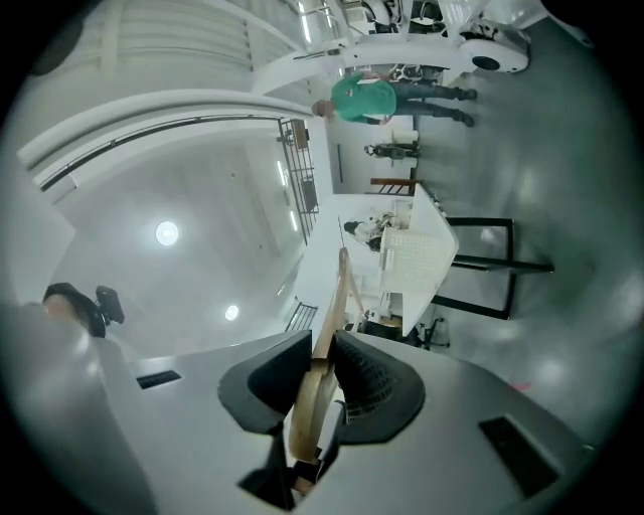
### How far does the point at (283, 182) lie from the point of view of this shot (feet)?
23.6

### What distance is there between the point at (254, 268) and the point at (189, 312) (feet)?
10.4

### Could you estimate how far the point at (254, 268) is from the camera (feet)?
20.9

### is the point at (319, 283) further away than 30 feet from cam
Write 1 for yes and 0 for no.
0

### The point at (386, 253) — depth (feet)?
1.7

